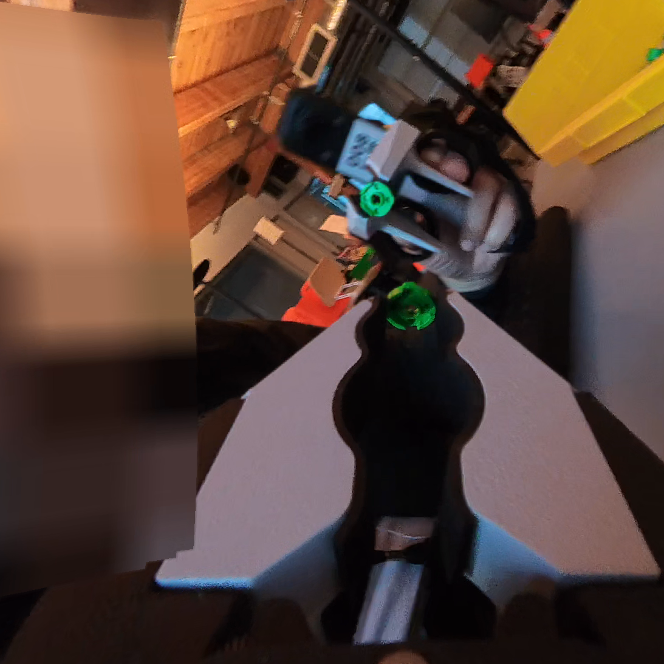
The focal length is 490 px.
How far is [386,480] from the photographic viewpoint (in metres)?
0.43

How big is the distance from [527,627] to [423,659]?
14mm

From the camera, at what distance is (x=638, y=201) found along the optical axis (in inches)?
12.75

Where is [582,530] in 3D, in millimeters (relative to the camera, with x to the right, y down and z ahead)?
(36, 28, 64)

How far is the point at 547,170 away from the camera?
0.61 m

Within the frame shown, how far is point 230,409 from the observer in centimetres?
9.6

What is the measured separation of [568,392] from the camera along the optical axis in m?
0.09

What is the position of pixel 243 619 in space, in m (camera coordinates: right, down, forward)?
(-0.010, 0.037, 0.064)

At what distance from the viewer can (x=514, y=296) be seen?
383 millimetres

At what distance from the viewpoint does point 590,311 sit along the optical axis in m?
0.30

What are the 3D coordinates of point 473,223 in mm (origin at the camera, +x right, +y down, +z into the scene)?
(96, -71, 309)

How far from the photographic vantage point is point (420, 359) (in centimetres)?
46.0

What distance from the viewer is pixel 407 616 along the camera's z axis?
1.135 ft
